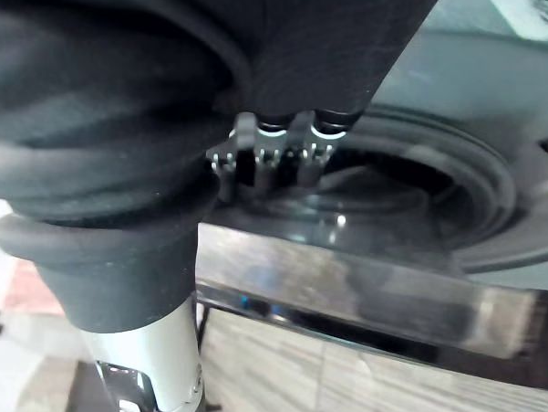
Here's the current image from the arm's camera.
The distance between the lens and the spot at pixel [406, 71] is 5 in.
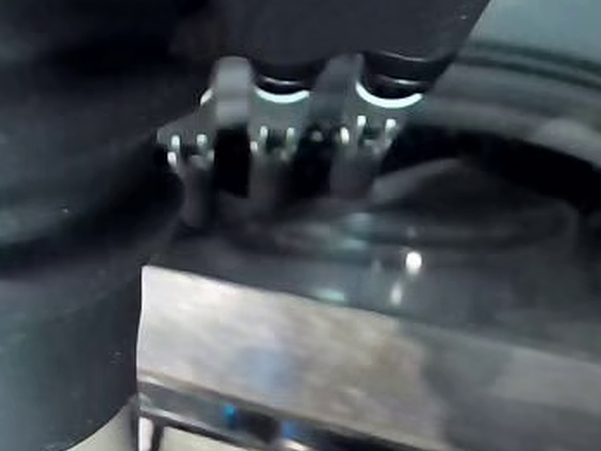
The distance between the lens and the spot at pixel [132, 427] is 3 in.
